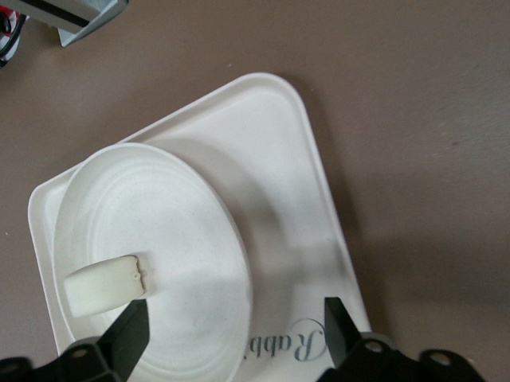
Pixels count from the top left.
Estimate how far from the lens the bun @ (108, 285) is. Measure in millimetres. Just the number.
221

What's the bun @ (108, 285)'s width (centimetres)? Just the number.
3.5

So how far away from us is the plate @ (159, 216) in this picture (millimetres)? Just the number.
229

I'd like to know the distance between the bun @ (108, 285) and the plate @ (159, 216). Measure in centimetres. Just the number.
6.1

